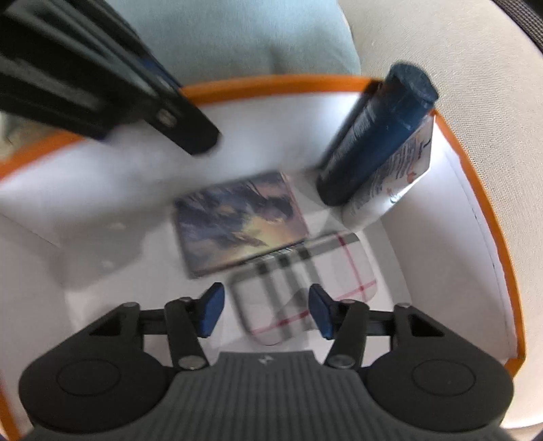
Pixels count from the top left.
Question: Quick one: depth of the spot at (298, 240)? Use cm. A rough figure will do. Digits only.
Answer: 20

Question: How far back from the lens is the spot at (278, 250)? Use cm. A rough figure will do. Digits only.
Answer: 19

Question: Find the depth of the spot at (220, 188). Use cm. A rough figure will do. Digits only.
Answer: 20

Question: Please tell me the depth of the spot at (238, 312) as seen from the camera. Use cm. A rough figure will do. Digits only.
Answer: 18

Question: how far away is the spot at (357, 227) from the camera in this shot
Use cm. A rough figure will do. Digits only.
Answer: 20

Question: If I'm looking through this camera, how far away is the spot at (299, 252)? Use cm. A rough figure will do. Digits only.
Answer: 19

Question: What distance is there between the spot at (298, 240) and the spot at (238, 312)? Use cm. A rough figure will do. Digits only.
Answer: 7

